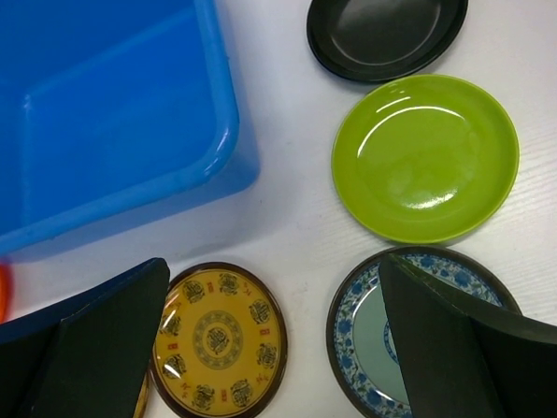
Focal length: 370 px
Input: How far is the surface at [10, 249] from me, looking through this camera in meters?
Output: 0.312 m
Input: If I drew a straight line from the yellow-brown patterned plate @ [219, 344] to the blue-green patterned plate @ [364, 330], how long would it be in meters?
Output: 0.140 m
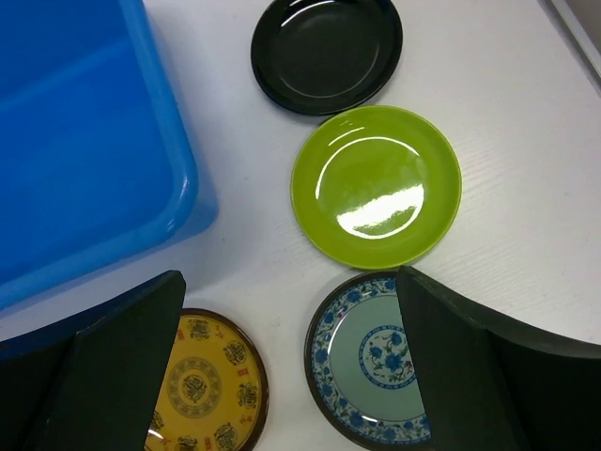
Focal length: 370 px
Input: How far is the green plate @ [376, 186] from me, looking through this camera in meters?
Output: 0.342 m
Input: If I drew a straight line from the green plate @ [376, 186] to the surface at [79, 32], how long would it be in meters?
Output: 0.360 m
